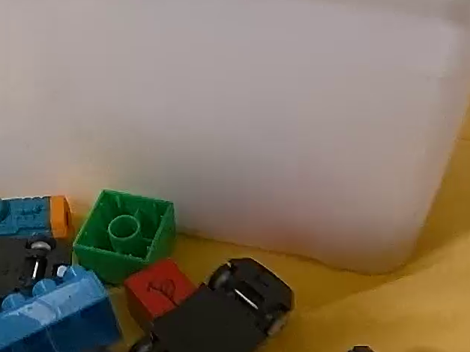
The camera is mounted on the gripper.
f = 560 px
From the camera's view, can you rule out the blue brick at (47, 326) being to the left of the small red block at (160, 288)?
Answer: No
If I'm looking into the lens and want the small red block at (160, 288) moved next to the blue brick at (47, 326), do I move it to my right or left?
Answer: Right
